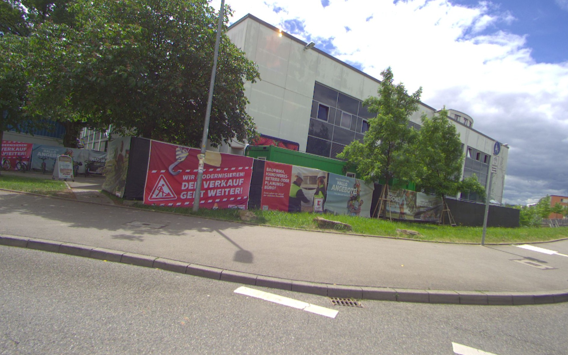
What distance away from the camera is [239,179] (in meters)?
11.1

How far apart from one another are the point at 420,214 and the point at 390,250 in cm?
1290

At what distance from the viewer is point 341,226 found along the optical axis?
30.4ft

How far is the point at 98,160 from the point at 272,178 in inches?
773

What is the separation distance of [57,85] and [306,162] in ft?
32.0

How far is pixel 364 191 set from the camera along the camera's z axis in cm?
1575

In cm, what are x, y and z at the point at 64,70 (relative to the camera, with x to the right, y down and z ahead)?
(-581, -272, 833)

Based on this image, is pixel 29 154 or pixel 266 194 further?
pixel 29 154

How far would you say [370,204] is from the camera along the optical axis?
16.1 m

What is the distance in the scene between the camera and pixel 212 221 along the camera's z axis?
8162 mm

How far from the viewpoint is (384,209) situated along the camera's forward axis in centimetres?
1610

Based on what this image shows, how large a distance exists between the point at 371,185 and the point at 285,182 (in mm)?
5779

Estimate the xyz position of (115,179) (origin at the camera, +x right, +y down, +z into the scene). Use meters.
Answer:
(-5.91, 0.06, 10.95)

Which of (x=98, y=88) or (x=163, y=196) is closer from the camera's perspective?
(x=98, y=88)

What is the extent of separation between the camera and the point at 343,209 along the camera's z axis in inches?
584

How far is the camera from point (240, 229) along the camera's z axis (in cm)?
767

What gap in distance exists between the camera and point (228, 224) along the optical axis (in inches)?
320

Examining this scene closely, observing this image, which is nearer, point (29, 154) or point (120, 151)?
point (120, 151)

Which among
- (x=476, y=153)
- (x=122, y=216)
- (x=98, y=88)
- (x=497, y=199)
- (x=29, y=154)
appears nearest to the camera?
(x=122, y=216)

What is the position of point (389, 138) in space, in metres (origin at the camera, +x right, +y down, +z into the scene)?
(5.28, -1.85, 15.61)

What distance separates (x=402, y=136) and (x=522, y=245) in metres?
6.82

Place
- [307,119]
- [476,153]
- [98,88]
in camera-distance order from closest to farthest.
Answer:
[98,88] < [307,119] < [476,153]

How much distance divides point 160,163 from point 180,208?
1591mm
